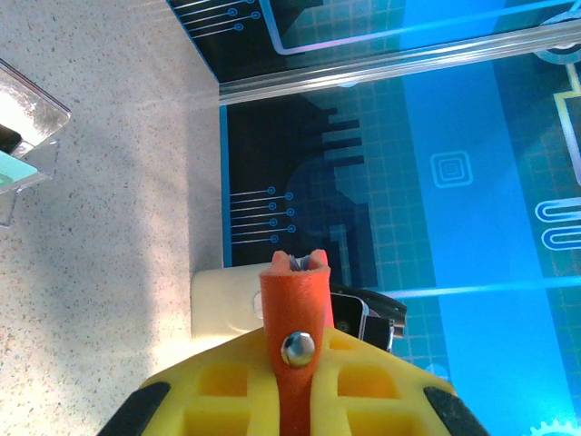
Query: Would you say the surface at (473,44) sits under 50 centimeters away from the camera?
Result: nope
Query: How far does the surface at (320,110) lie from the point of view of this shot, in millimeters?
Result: about 817 millimeters
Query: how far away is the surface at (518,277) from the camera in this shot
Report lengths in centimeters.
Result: about 65.8 centimeters
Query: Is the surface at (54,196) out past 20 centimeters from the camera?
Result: yep
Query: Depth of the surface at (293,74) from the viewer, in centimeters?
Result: about 81.2 centimeters
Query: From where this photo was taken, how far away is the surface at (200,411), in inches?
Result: about 2.3 inches
